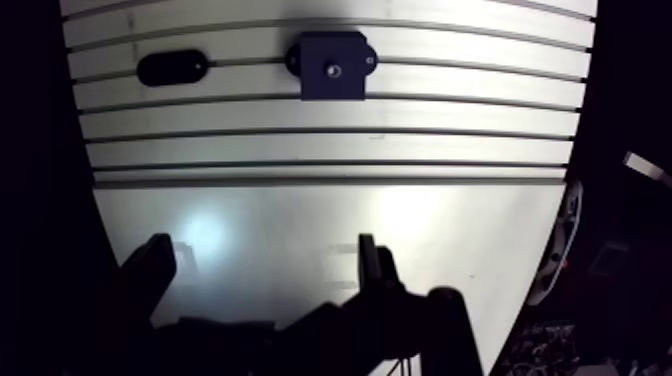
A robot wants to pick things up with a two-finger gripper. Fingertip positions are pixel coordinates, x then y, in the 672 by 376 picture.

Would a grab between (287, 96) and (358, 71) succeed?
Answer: No

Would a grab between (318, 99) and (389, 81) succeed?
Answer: No

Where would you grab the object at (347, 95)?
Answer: [[294, 64], [370, 65]]

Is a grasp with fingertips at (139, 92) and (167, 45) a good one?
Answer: No

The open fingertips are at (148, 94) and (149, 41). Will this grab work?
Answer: Yes

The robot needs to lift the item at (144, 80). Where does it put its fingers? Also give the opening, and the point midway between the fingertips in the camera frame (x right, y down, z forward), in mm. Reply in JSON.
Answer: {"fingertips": [[163, 88], [165, 48]], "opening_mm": 57, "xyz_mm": [-228, -177, 465]}

